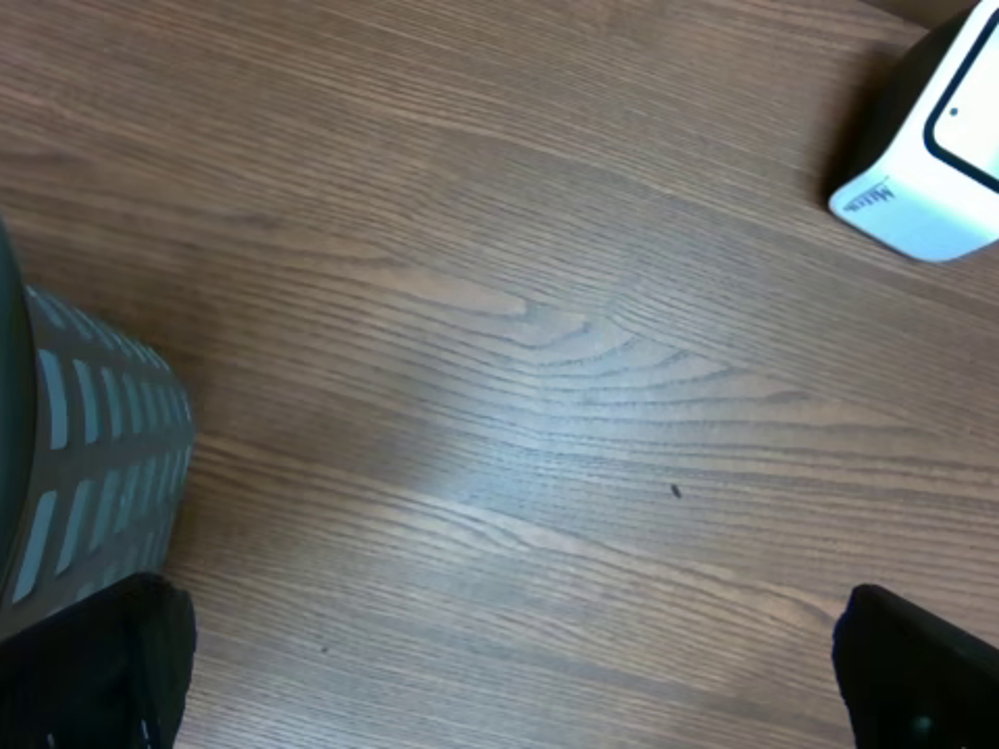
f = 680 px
[request] Alignment to the white barcode scanner, two components please: lateral and vertical.
a. right: 10 in; up: 2 in b. left: 10 in; down: 2 in c. right: 10 in; down: 2 in d. left: 10 in; up: 2 in
[reply] a
[request] Tool tip moves 29 in along its heading. Still short of the white barcode scanner afterwards?
a. No b. Yes
[reply] a
